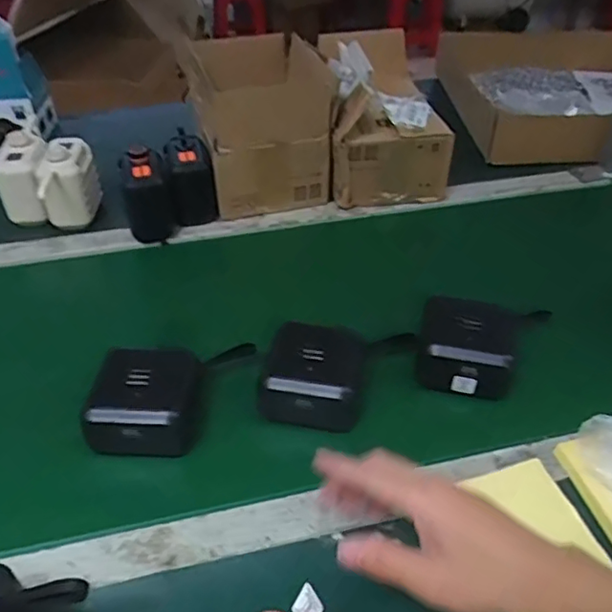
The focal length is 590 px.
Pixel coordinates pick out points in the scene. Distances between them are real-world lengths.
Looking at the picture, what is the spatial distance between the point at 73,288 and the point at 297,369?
508mm

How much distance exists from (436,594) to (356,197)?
57.5 cm

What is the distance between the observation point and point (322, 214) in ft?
2.626

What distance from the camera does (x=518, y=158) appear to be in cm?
94.3

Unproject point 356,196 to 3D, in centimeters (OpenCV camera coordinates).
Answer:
(6.9, -15.0, 81.1)

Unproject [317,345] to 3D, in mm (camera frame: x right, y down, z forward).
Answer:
(11, 36, 538)

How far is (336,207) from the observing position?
815mm

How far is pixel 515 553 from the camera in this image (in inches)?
12.80

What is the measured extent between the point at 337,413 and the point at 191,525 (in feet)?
0.490

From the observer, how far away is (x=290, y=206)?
0.808 m

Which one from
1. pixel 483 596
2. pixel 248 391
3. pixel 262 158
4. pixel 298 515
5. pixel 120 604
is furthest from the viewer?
pixel 262 158

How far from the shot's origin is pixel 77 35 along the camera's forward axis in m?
1.661

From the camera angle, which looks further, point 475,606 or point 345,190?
point 345,190

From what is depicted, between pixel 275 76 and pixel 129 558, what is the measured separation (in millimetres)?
703

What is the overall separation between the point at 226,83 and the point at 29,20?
1469 millimetres

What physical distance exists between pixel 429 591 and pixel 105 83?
170.1 cm

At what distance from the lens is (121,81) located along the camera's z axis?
5.492 ft

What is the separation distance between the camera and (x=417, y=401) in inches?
21.97

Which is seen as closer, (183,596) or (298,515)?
(183,596)

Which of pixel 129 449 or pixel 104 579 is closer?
pixel 104 579

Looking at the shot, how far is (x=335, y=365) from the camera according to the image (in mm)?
536

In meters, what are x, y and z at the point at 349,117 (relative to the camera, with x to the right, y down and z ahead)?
(0.054, -0.234, 0.736)

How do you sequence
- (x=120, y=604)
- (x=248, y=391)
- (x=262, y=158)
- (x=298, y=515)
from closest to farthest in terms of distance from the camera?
(x=120, y=604), (x=298, y=515), (x=248, y=391), (x=262, y=158)
